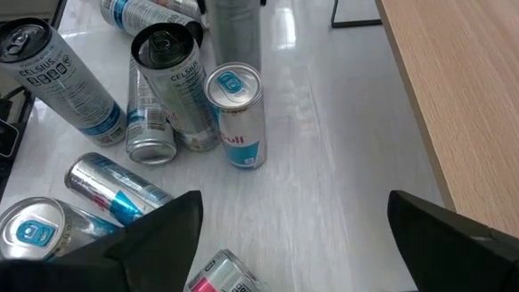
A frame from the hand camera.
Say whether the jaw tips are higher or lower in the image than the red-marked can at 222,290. Higher.
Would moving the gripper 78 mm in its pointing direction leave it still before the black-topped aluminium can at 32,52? Yes.
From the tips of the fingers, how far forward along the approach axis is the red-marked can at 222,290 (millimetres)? About 99 mm.
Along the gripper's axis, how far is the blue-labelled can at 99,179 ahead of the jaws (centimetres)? About 18.5 cm.
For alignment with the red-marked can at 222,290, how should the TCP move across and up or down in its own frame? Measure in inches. 2.1 in left, then 5.5 in down.
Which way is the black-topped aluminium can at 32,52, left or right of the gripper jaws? Left.
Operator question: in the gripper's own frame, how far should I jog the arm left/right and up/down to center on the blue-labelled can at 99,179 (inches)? 7.7 in left, then 2.9 in down.
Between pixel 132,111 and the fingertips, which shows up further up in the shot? Pixel 132,111.
